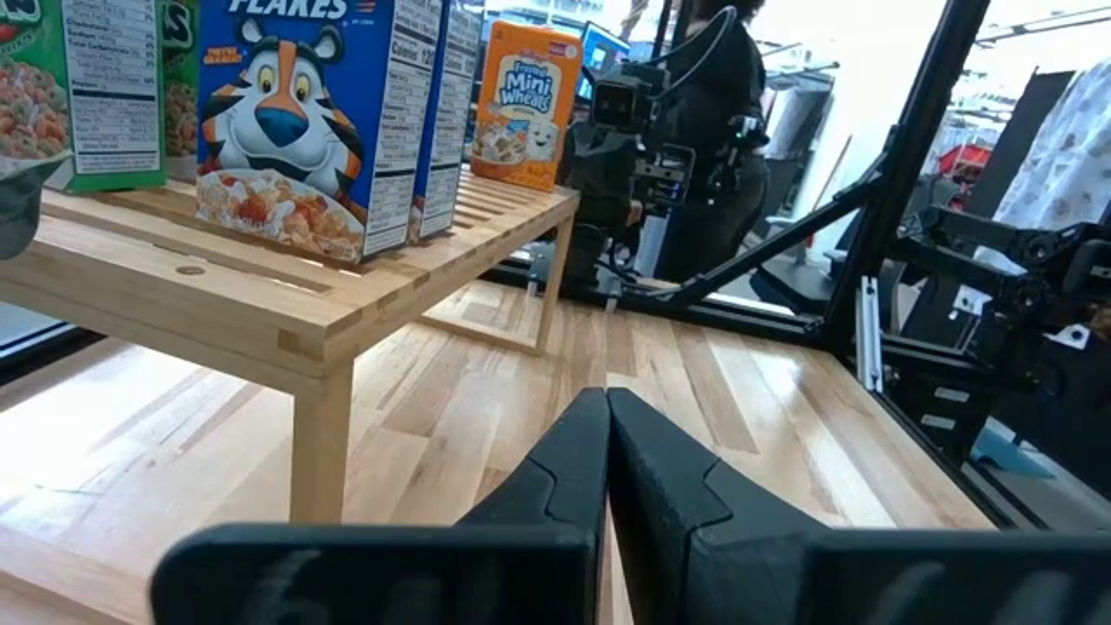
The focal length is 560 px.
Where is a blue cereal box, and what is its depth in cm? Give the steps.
Position in the image: (315, 63)
Endpoints: (199, 126), (420, 131)
Size in pixels = sqrt((420 - 199)^2 + (131 - 126)^2) = 221 px
Physical size: about 8.1 cm
Depth = focal length * physical size / size in pixels = 560 * 8.1 / 221 = 20.5 cm
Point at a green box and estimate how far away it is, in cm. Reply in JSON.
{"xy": [78, 44], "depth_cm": 20.9}
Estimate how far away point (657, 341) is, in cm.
67.6
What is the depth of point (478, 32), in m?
0.261
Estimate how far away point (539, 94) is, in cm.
47.3
